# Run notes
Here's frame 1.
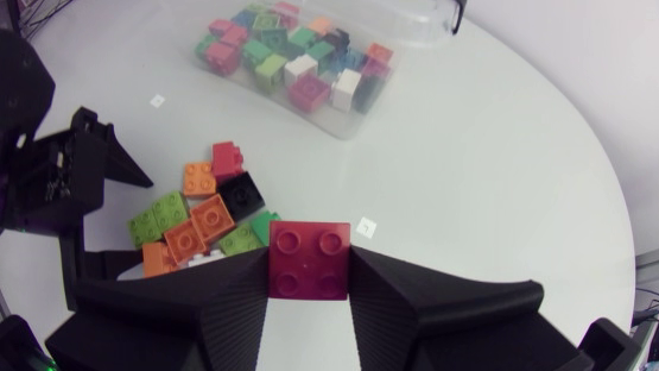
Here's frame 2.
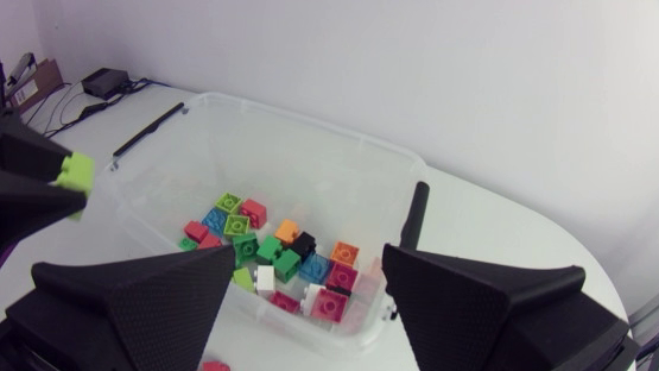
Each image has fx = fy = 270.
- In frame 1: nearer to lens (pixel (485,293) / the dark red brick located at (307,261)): pixel (485,293)
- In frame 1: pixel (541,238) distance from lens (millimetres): 267
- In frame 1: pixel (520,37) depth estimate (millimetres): 372
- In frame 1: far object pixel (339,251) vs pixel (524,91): pixel (524,91)
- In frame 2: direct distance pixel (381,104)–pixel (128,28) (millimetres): 839
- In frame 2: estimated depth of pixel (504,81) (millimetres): 362
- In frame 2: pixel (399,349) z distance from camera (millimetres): 279
